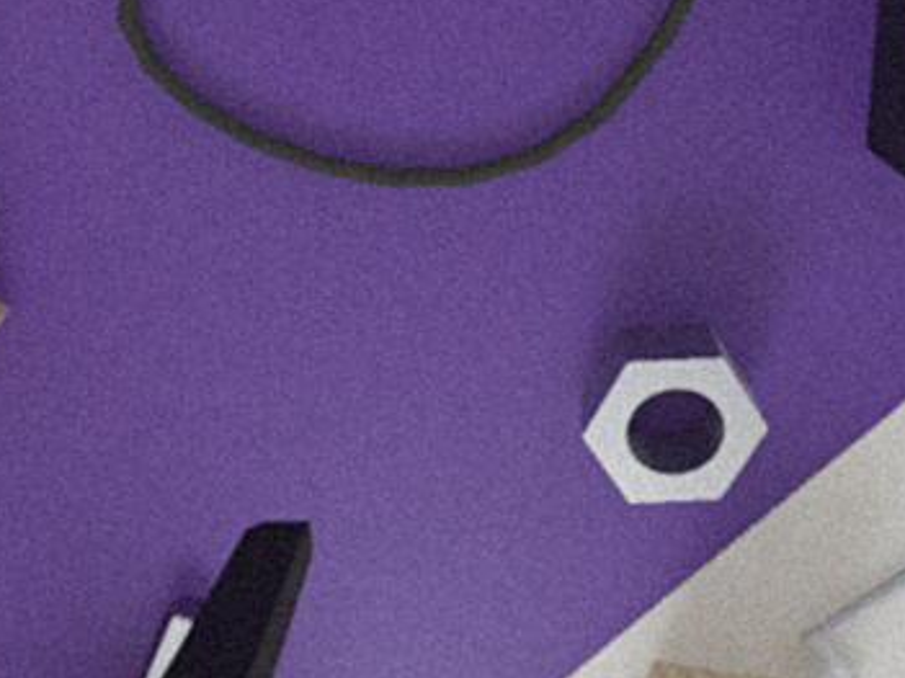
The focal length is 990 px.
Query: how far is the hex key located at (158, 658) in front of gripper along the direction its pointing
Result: 10.4 centimeters
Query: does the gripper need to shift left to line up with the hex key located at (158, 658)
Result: yes
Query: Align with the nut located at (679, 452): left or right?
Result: right
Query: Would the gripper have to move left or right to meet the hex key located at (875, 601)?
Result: right
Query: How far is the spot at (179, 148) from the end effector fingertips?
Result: 13.7 centimeters
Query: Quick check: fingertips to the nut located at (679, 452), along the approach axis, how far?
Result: 10.4 centimeters
